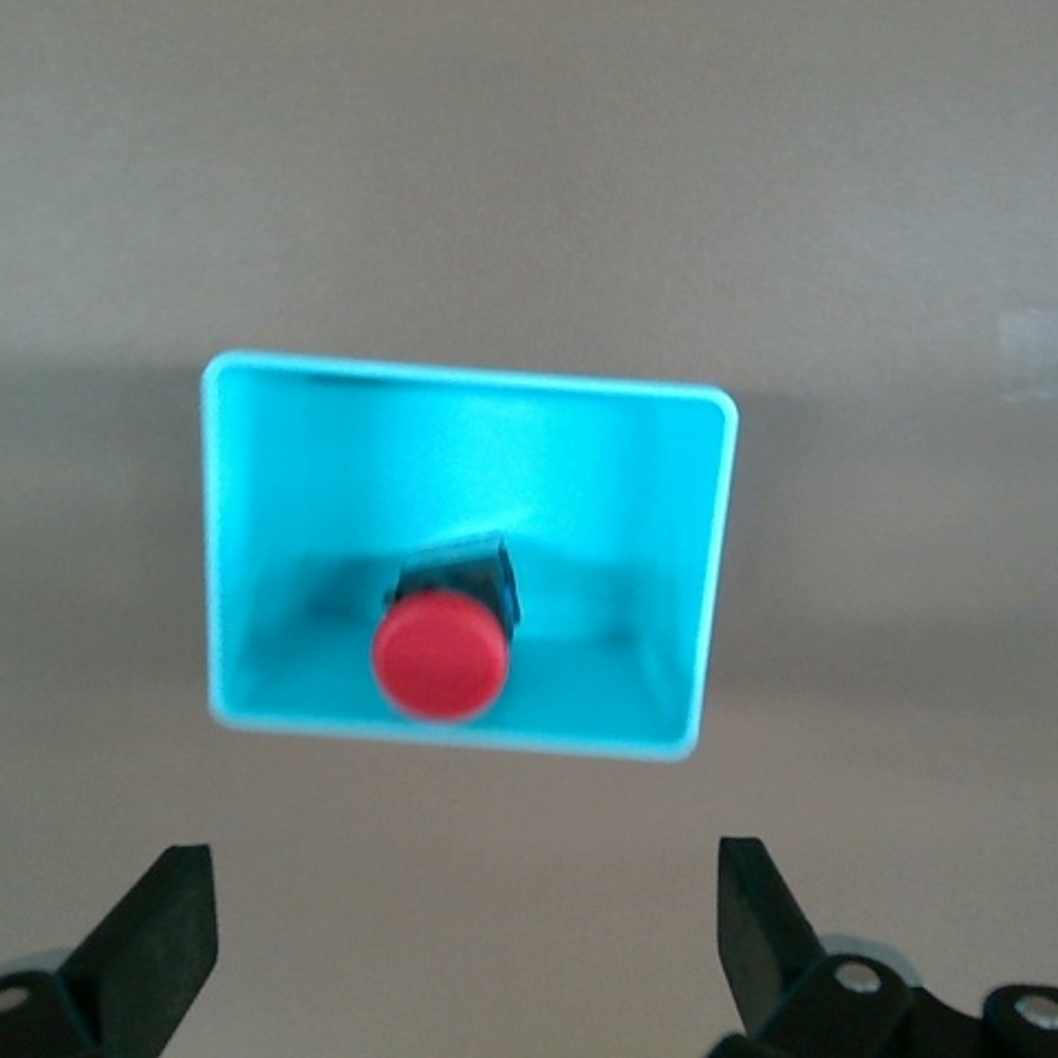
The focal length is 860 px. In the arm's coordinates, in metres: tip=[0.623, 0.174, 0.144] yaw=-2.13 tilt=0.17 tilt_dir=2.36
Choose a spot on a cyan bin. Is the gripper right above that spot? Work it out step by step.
Cyan bin: pixel (684, 554)
Going straight down, the gripper lands at: (496, 698)
Offset right in the image ≈ 0.055 m
Offset up in the image ≈ 0.031 m
Image right, in the arm's axes = (cos(yaw), sin(yaw)) = (cos(-2.13), sin(-2.13)) = (-0.531, -0.848)
Image up, in the arm's axes = (-sin(yaw), cos(yaw)) = (0.848, -0.531)
Move = offset right × image right + offset up × image up = 0.055 × (-0.531, -0.848) + 0.031 × (0.848, -0.531) = (-0.003, -0.063) m
New position = tip + move = (0.623, 0.174) + (-0.003, -0.063) = (0.620, 0.111) m
Distance to move = √((-0.003)² + (-0.063)²) = 0.063 m
Lined up (within 0.02 m)? 0.063 ≥ 0.02, so no
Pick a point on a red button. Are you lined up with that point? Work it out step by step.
Red button: pixel (439, 655)
Going straight down, the gripper lands at: (496, 698)
Offset right in the image ≈ -0.015 m
Offset up in the image ≈ 0.013 m
Image right, in the arm's axes = (cos(yaw), sin(yaw)) = (cos(-2.13), sin(-2.13)) = (-0.531, -0.848)
Image up, in the arm's axes = (-sin(yaw), cos(yaw)) = (0.848, -0.531)
Move = offset right × image right + offset up × image up = -0.015 × (-0.531, -0.848) + 0.013 × (0.848, -0.531) = (0.019, 0.006) m
New position = tip + move = (0.623, 0.174) + (0.019, 0.006) = (0.642, 0.180) m
Distance to move = √(0.019² + 0.006²) = 0.01992 m
Lined up (within 0.02 m)? 0.01992 < 0.02, so yes
